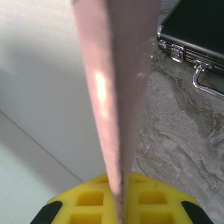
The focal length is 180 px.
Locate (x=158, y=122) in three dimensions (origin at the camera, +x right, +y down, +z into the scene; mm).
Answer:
(85, 18, 330)

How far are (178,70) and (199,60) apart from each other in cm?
4.9

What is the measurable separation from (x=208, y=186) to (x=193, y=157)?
47 mm

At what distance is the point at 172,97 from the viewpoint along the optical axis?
1.108 ft

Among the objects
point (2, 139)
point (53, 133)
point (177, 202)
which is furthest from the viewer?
point (2, 139)

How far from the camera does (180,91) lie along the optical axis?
0.337m

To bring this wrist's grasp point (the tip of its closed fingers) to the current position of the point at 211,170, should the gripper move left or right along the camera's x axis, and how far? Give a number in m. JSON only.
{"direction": "right", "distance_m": 0.149}

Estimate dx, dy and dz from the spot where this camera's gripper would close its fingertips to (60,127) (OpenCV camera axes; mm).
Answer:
(-36, -26, 17)

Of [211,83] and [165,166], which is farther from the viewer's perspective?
[211,83]

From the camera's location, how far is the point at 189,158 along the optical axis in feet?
0.950

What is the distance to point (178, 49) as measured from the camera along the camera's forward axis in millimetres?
317

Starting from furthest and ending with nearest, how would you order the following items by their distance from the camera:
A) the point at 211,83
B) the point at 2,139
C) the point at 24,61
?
the point at 211,83
the point at 2,139
the point at 24,61

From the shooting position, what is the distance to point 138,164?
12.41 inches

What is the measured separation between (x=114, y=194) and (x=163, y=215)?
1.8 centimetres

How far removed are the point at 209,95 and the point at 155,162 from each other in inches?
5.93

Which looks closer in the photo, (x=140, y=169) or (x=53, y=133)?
(x=53, y=133)

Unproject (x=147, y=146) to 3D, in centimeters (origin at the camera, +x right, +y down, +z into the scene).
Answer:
(6.3, 6.1, 32.1)

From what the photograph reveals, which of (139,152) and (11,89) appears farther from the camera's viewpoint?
(139,152)

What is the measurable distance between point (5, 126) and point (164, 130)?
0.813 feet

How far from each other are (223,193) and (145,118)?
16.9cm

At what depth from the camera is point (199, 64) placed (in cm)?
31.0

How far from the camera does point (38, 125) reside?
12.9cm

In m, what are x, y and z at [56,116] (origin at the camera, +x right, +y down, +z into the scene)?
(-0.032, 0.003, 0.106)

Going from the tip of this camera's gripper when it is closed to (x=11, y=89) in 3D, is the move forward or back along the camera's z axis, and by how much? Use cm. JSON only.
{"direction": "forward", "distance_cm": 3.2}

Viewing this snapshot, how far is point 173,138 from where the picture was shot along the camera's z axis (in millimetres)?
310

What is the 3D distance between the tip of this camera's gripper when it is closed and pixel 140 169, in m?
0.231

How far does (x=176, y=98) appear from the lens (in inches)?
13.16
